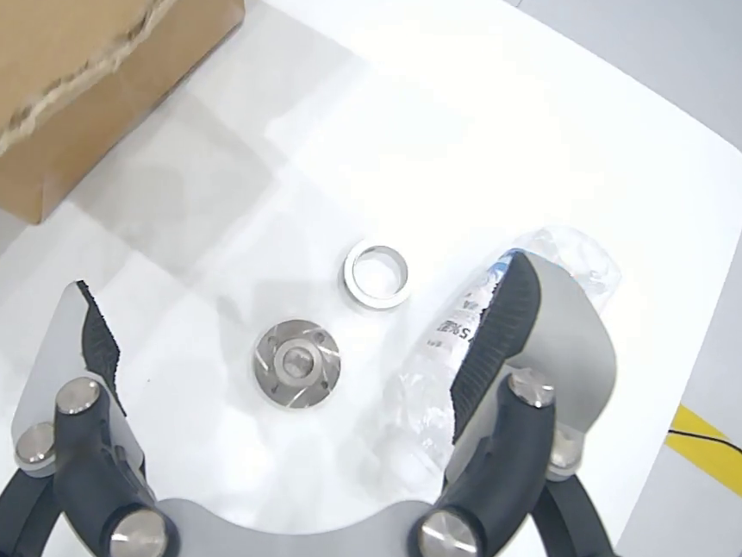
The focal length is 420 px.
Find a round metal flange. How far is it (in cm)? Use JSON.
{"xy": [298, 362], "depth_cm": 27.2}
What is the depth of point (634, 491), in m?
0.260
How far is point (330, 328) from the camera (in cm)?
28.0
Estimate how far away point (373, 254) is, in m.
0.295
